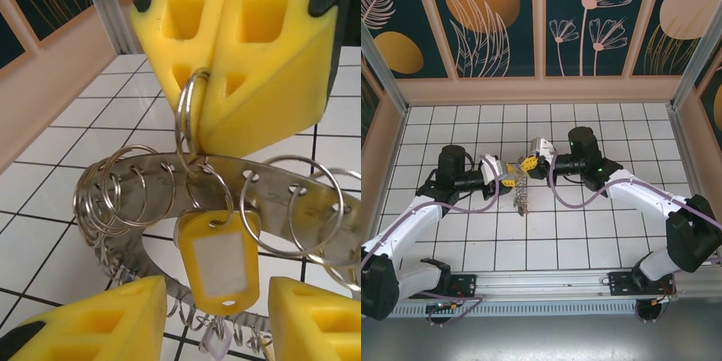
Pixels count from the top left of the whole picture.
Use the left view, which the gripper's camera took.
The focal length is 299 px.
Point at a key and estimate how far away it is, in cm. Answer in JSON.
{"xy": [218, 264], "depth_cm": 8.6}
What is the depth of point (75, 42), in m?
0.680
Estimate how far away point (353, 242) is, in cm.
8.8
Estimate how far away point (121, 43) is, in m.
0.803
